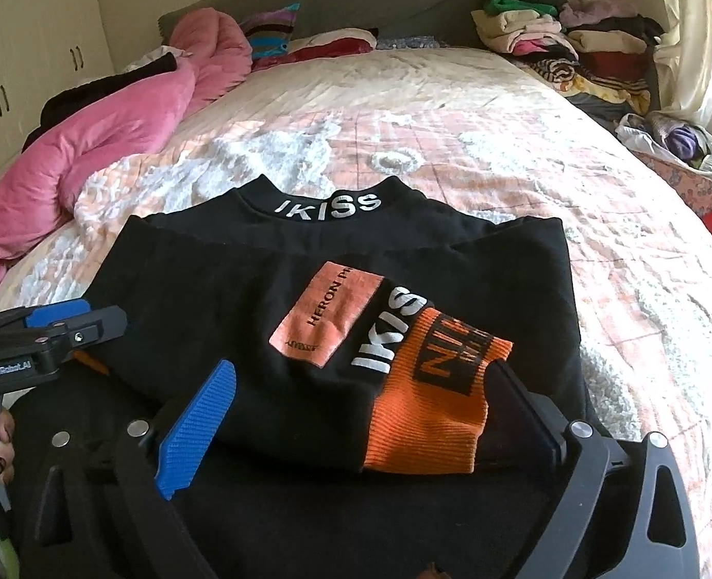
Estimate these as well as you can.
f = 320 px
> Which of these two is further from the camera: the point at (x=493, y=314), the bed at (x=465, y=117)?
bed at (x=465, y=117)
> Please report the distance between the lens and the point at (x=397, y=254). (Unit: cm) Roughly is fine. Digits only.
21
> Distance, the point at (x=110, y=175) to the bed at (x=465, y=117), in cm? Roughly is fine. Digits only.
62
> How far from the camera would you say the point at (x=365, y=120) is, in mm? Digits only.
439
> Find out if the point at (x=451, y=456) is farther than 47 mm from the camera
yep
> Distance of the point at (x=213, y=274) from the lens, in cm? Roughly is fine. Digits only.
20
